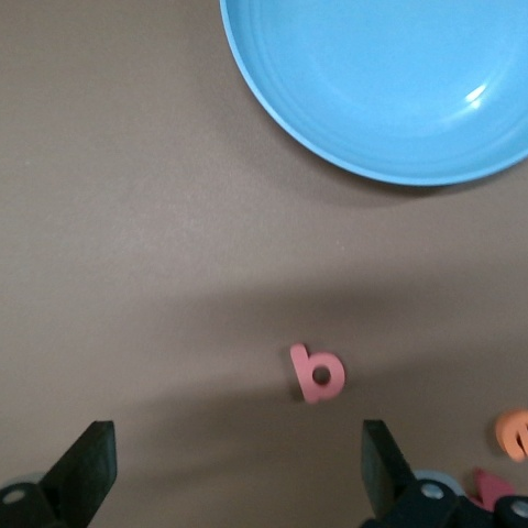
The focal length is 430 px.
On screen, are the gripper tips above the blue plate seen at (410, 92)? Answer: No.
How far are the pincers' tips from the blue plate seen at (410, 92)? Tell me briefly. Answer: Estimated at 7.5 inches.
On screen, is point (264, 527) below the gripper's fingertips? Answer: Yes.
